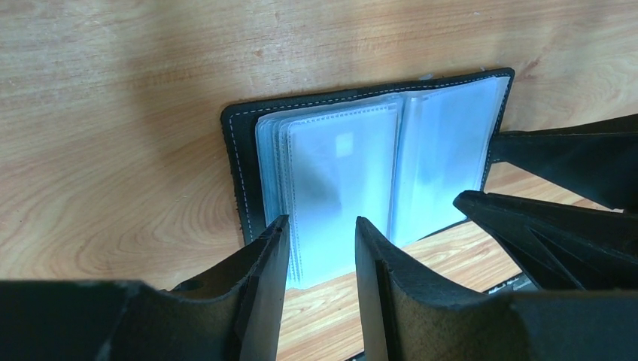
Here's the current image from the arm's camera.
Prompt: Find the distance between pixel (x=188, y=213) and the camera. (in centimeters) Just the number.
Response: 14.1

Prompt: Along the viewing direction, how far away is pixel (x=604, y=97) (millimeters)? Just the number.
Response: 234

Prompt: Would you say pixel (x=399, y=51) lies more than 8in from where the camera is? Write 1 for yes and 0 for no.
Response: 0

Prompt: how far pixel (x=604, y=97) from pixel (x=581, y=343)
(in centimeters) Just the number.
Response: 28.3

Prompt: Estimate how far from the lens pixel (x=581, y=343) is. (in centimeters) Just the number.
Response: 3.0

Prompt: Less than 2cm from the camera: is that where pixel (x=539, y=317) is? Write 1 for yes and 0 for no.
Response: 0

